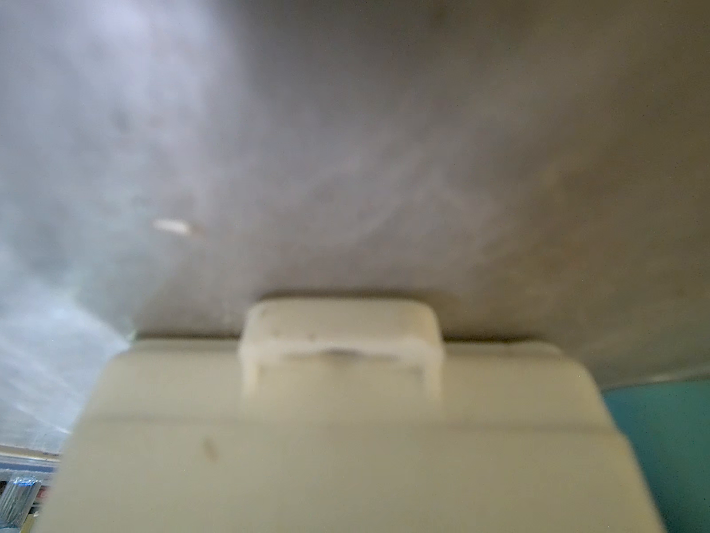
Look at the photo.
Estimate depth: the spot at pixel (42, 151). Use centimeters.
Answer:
The z-distance from the camera to the spot at pixel (42, 151) is 4 cm.
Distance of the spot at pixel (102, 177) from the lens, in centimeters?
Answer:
The distance from the camera to the spot at pixel (102, 177) is 4 cm.
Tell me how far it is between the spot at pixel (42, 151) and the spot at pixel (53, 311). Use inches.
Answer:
In the real scene, the spot at pixel (42, 151) and the spot at pixel (53, 311) are separated by 2 in, point to point.
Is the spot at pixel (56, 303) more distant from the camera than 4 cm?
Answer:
yes
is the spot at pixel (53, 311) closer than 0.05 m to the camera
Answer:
no
